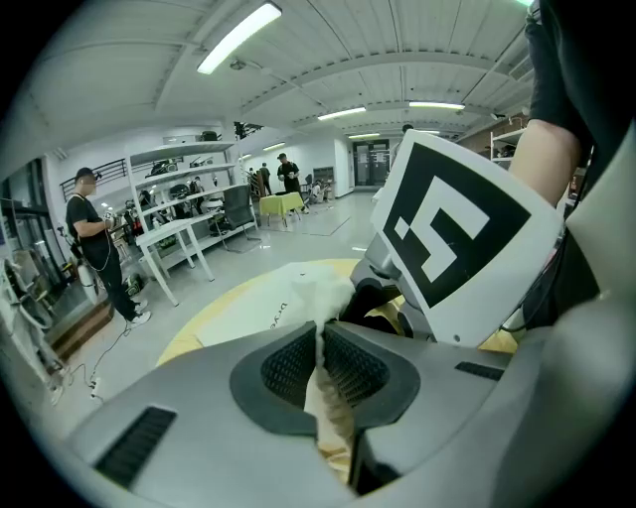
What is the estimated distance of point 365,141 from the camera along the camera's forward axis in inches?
210.65

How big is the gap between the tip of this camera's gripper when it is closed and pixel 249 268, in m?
1.97

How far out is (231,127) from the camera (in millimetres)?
2587

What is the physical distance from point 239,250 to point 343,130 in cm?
612.7

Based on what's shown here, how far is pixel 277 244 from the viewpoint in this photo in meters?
2.45

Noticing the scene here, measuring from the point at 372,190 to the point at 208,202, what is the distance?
6003 millimetres

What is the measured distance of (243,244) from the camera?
256.7 cm

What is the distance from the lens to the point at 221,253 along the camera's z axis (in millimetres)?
2315

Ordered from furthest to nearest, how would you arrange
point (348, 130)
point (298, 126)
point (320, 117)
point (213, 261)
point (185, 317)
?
1. point (348, 130)
2. point (298, 126)
3. point (320, 117)
4. point (213, 261)
5. point (185, 317)

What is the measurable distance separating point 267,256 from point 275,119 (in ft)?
14.22

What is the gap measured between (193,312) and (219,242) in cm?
196.5

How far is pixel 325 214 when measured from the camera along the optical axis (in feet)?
12.60

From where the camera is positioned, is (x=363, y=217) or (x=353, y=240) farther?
(x=363, y=217)

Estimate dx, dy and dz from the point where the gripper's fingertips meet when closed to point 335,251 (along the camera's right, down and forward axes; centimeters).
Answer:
(22.8, -3.7, 198.5)

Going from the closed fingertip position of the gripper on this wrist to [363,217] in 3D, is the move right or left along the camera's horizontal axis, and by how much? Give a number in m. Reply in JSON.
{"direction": "right", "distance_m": 1.039}

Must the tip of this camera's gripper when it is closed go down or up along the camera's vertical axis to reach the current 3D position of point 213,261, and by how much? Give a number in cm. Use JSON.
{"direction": "down", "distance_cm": 12.3}

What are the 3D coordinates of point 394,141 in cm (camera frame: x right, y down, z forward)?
(309.1, -448.6, 497.8)

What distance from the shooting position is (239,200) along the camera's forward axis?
7.004 ft

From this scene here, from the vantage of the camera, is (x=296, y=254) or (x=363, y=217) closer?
(x=296, y=254)

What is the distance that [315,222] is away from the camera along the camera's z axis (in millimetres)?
3309

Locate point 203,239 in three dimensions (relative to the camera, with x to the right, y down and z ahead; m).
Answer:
(-2.309, -0.216, 2.576)

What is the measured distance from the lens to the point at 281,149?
558.3 cm

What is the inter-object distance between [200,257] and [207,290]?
1.273 ft

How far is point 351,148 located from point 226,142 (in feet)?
17.22

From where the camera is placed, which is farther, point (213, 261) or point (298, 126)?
point (298, 126)

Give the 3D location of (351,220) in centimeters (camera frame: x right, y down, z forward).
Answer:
(72.1, -65.6, 323.4)

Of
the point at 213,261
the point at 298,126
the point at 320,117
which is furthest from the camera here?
the point at 298,126
